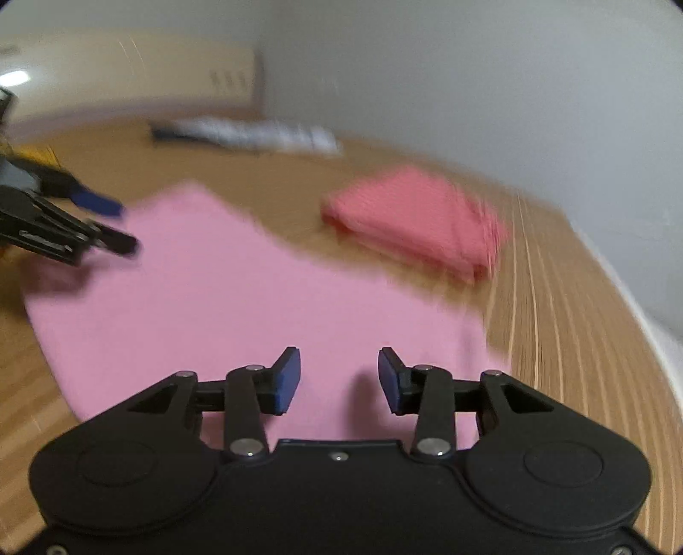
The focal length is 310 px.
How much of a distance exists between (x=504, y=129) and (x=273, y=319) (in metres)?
1.584

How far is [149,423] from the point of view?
0.187ft

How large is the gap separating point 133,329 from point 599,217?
1.783 metres

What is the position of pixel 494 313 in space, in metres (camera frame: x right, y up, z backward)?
(0.151, -0.033, -0.284)

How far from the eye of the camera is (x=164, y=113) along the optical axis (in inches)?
54.21

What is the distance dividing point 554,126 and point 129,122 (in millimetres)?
2019

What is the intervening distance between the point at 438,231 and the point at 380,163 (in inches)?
25.58

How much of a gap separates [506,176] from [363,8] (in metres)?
1.275

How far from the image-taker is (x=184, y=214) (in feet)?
1.002

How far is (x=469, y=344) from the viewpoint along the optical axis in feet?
0.681

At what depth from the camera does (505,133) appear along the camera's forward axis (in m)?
1.299

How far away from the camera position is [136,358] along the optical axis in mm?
161

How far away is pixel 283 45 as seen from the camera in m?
1.699

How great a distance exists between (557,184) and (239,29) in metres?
2.125

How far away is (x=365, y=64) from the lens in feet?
4.975

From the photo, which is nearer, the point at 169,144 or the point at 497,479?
the point at 497,479

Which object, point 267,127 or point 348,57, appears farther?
point 348,57

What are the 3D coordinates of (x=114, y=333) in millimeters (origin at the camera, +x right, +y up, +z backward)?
(-149, -36, -172)

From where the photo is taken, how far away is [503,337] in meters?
0.253

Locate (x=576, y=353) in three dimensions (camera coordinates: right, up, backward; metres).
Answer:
(0.237, -0.073, -0.248)

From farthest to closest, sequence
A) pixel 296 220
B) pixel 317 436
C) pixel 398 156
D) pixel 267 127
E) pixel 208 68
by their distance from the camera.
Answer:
pixel 208 68, pixel 398 156, pixel 267 127, pixel 296 220, pixel 317 436

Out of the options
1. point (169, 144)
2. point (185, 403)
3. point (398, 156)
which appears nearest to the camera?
point (185, 403)

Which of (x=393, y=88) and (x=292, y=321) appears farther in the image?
(x=393, y=88)
